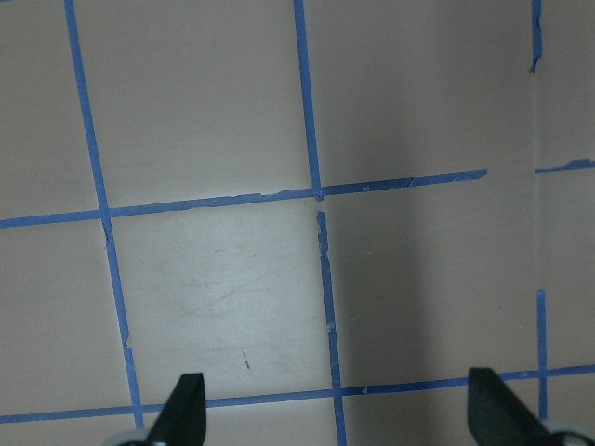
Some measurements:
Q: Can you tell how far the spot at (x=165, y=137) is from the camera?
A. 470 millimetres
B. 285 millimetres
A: A.
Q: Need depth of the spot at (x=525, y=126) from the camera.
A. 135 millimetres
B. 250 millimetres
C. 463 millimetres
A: C.
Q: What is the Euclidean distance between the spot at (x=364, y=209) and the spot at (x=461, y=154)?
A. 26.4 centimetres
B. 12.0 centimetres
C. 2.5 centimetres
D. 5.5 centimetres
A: B.
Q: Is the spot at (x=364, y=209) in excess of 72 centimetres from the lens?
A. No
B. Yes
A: A.
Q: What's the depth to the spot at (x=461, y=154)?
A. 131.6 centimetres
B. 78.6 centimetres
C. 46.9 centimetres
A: C.
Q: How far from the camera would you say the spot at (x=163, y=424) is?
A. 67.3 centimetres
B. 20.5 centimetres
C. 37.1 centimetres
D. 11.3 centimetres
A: D.
